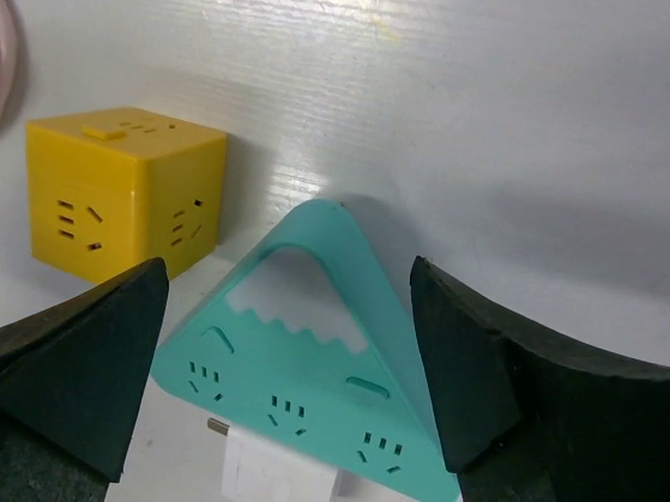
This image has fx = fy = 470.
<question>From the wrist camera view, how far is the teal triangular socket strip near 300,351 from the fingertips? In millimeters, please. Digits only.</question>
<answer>48</answer>
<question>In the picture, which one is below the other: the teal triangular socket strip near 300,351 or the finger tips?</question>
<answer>the teal triangular socket strip near 300,351</answer>
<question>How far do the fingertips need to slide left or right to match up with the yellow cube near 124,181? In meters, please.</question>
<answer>left: 0.06</answer>
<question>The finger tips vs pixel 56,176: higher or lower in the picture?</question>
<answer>lower</answer>
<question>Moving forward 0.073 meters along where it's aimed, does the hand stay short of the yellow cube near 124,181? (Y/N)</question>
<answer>N</answer>
